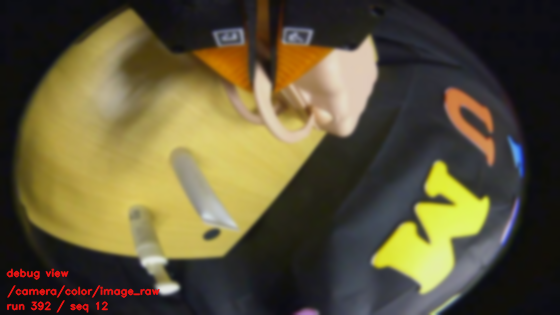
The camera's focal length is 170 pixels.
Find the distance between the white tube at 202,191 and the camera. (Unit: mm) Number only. 154
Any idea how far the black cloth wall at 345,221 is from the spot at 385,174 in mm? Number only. 167
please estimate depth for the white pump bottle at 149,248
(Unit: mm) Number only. 141
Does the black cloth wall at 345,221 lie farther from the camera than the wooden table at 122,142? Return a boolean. true
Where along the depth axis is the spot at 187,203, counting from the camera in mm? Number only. 269
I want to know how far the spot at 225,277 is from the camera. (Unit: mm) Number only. 438
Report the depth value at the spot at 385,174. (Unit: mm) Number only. 366
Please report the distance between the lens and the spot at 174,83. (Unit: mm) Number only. 167
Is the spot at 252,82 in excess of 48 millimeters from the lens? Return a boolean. true
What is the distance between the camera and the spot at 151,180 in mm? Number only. 201
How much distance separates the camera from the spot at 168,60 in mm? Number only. 143
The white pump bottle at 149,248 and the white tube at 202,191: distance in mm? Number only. 135
